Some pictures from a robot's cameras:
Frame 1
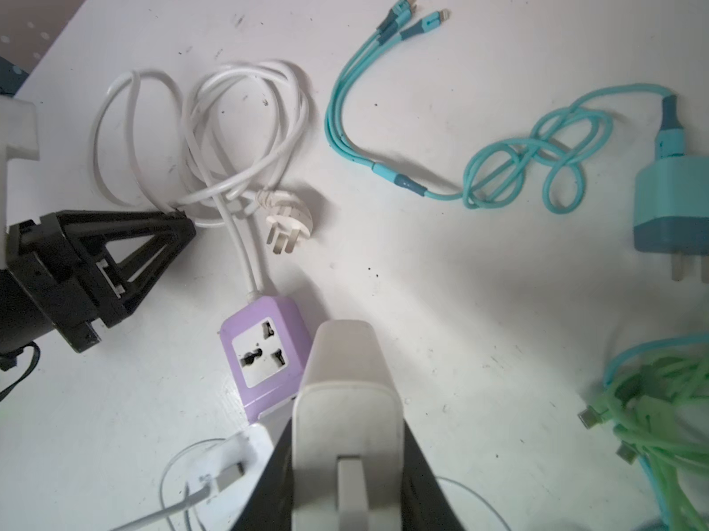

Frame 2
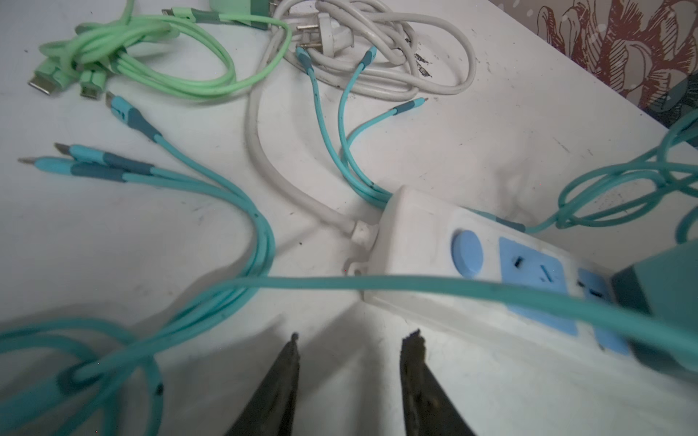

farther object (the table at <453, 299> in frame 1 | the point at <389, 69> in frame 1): The point at <389, 69> in frame 1.
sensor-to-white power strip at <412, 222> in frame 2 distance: 0.107 m.
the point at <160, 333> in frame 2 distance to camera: 0.088 m.
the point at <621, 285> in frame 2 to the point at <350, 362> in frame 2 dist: 0.128 m.
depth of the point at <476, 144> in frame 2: 0.200 m.
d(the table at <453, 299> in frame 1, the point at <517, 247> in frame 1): 0.052 m.
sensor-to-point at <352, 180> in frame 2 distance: 0.144 m.
